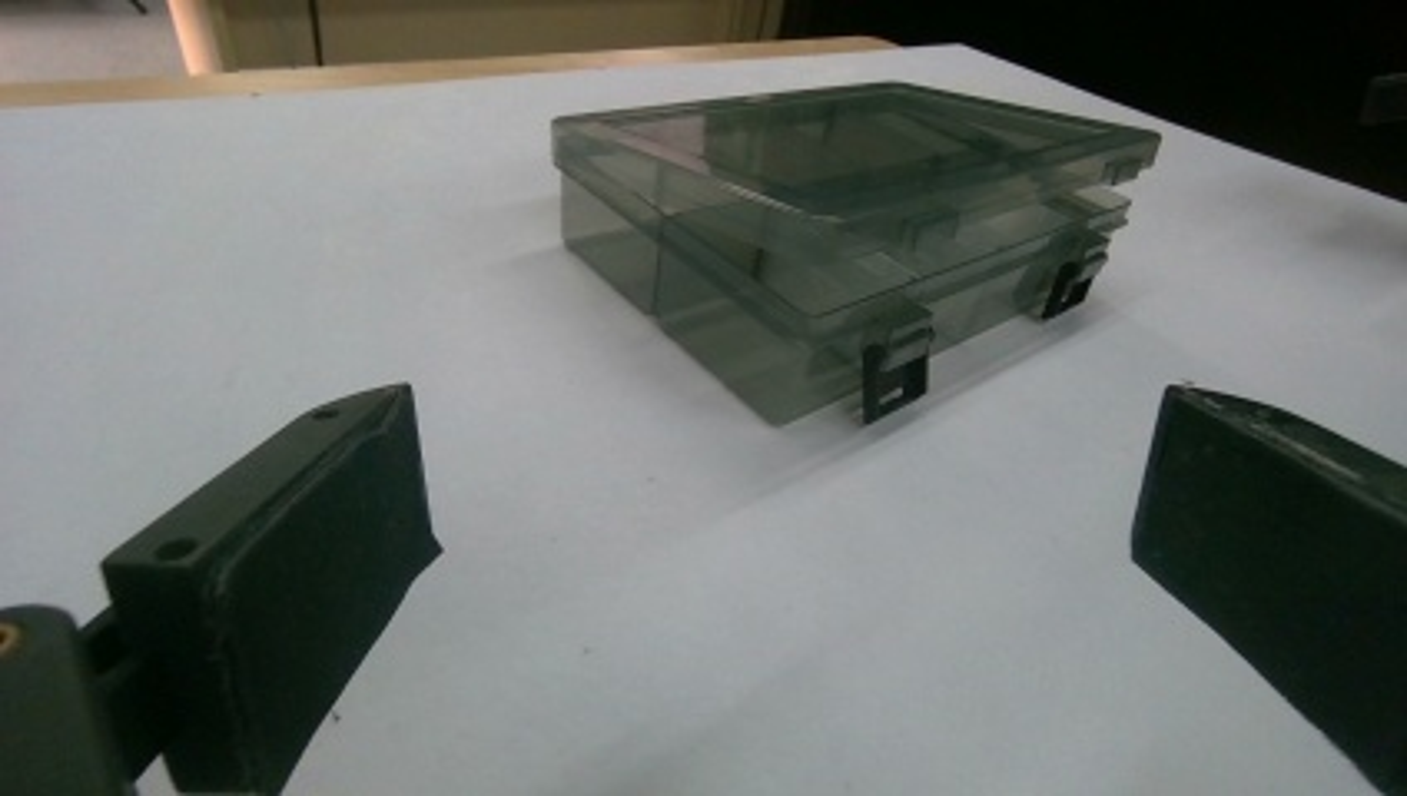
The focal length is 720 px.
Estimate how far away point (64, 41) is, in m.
2.221
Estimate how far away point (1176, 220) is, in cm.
40.8
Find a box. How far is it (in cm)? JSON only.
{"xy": [834, 223], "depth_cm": 19.3}
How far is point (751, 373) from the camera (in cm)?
21.6
